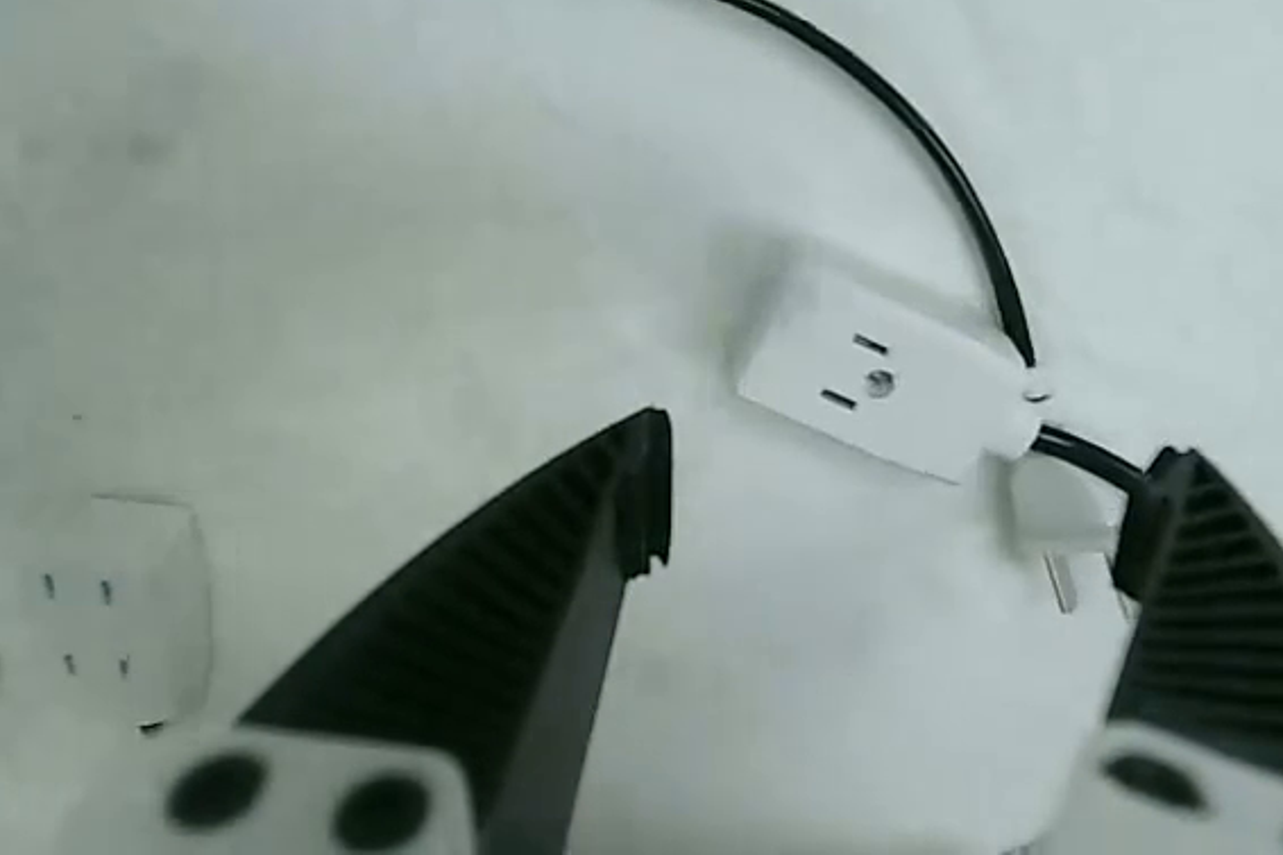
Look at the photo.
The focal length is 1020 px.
the white plastic outlet socket at (860, 357) z distance from camera: 7.3 inches
width across the white plastic outlet socket at (860, 357): 1.2 inches
approx. length of the white plastic outlet socket at (860, 357): 2.2 inches
